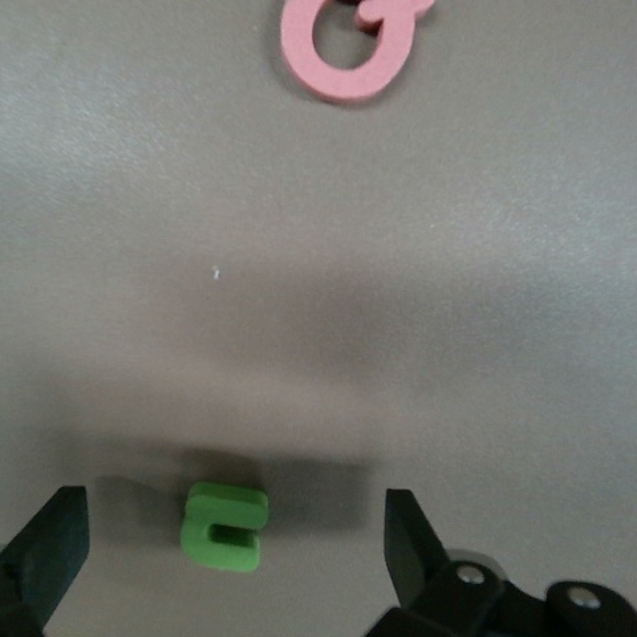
Coming at the pink letter located at (351, 47) from the same side as the green letter located at (226, 524): is that the left or right in the camera image?
left

Ranking the objects by how close they appear to the image's bottom edge, closest first, does the green letter located at (226, 524) rank above the pink letter located at (351, 47)?
yes

